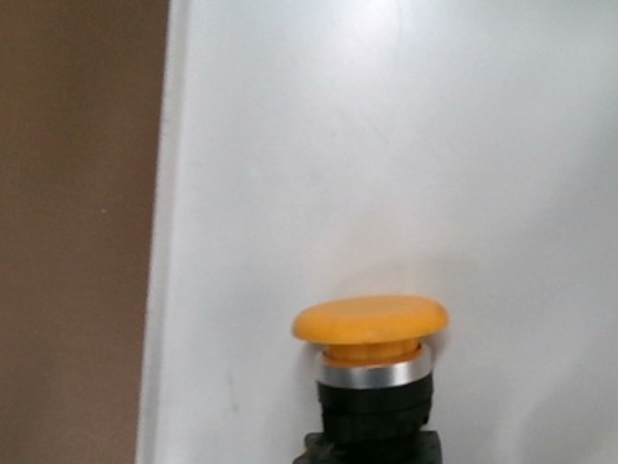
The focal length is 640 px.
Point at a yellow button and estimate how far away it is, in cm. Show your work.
Position in the image: (363, 332)
Endpoints: (301, 338), (448, 321)
Span in pixels = √((448 − 301)² + (338 − 321)²) = 148 px
Actual span ≈ 4.2 cm
Distance = focal length × actual span / span in pixels = 640 × 4.2 / 148 = 18.2 cm
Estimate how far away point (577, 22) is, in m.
0.191
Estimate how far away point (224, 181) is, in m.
0.202
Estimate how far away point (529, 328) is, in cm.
20.4
